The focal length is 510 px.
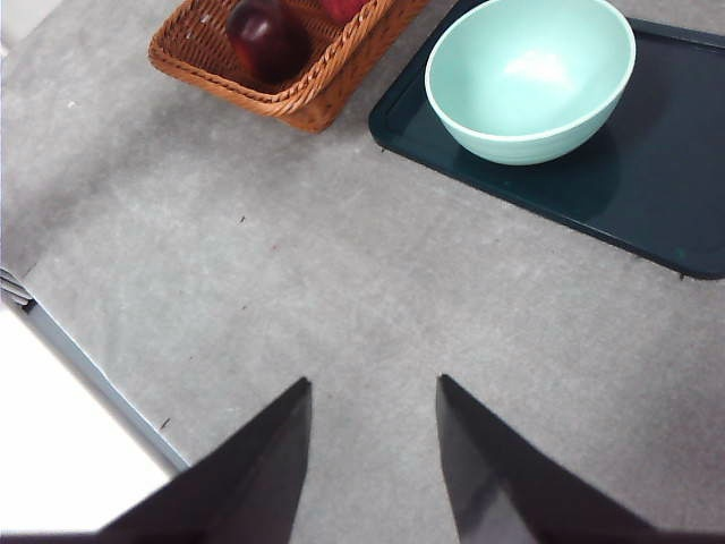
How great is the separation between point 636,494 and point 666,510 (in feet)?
0.045

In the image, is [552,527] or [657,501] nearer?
[552,527]

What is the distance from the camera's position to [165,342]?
0.371m

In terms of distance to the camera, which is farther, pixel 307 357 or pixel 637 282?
pixel 307 357

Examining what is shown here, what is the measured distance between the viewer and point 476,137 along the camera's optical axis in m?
0.295

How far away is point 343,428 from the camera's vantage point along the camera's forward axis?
11.88 inches

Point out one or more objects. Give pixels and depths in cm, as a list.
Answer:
- plum [266, 34]: 39.9 cm

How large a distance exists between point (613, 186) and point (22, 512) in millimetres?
445

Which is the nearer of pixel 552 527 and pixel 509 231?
pixel 552 527

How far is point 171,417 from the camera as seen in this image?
1.121 ft

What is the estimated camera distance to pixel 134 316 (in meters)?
0.391

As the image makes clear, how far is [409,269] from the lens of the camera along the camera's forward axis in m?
0.335

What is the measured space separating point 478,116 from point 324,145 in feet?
0.408

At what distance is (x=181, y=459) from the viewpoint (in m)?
0.328

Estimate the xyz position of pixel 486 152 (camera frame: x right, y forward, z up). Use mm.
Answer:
(70, 312, 72)

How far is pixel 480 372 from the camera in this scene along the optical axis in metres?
0.292

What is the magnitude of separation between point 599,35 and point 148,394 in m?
0.377

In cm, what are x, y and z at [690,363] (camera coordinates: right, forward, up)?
(16.3, 26.2, -4.7)
